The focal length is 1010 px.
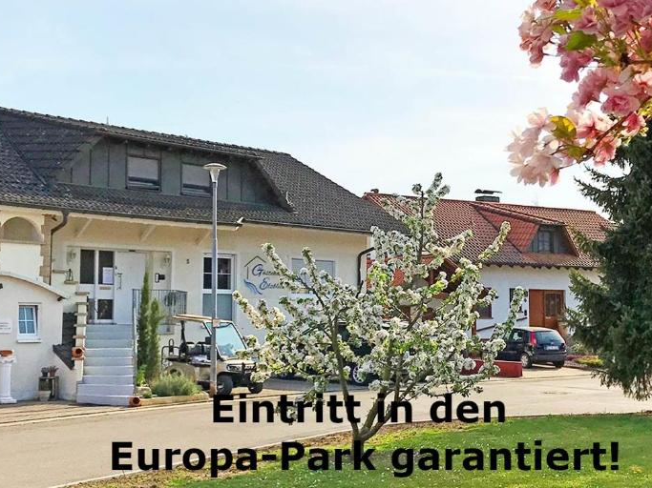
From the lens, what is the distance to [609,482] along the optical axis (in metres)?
10.4

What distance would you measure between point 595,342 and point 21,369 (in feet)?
42.4

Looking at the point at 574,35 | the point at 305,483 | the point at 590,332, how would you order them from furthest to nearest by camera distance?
the point at 590,332 > the point at 305,483 > the point at 574,35

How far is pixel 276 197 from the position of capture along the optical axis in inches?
1322

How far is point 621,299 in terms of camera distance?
64.0 ft

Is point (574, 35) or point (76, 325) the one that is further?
point (76, 325)

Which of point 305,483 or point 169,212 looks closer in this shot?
point 305,483

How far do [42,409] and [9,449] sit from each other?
646 cm

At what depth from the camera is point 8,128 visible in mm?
29947

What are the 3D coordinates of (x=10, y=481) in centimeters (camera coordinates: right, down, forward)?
(-370, 280, 1191)

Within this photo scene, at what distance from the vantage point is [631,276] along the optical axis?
1979cm

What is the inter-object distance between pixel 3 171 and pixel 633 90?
25694 millimetres

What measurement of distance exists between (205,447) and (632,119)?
12.2m

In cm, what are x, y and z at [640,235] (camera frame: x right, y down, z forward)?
(612, -16, 1943)

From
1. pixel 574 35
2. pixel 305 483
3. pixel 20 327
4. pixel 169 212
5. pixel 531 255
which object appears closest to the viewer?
pixel 574 35

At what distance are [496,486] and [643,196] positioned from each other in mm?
10406

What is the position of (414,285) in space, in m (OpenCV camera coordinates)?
(1.10, 0.52, 12.47)

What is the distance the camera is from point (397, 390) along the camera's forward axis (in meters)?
11.3

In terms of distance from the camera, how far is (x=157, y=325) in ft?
85.7

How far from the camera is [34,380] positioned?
2370 cm

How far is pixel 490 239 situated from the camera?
45434mm

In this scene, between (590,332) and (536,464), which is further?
(590,332)

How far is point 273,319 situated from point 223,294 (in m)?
19.8
